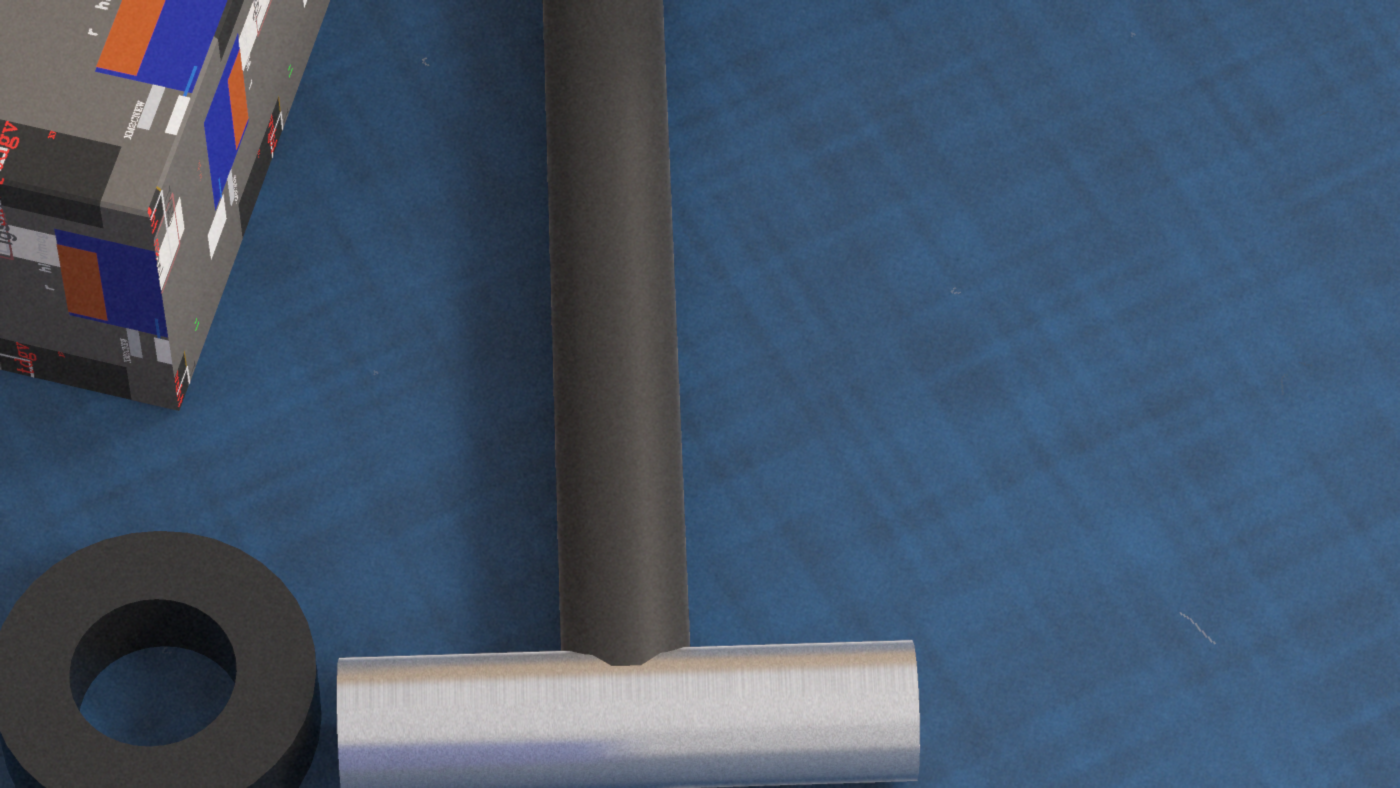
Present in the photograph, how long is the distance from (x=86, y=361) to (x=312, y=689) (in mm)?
92

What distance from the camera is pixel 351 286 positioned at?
109.7 cm

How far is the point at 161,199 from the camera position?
102.5 cm

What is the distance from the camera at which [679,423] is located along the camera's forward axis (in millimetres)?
1063

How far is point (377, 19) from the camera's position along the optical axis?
3.713 ft

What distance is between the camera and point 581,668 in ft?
3.35

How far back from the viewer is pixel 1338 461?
3.532 feet

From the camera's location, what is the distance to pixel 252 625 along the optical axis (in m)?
1.03

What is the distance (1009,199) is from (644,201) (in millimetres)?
80

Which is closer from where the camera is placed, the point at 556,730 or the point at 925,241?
the point at 556,730

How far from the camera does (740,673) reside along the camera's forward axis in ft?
3.35

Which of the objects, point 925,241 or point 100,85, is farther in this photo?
point 925,241

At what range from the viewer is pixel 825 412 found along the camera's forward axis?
3.550 ft

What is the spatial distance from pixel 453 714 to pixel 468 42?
0.17 meters

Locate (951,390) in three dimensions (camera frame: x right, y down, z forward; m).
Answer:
(0.051, -0.001, 1.085)

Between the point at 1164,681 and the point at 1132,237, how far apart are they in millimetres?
103

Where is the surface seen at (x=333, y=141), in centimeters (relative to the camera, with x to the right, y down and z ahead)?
(-7.6, -5.2, 111.5)

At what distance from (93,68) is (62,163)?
0.02 m

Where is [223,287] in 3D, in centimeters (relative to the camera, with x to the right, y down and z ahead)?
(-9.7, -2.2, 109.5)

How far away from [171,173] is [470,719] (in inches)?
4.69
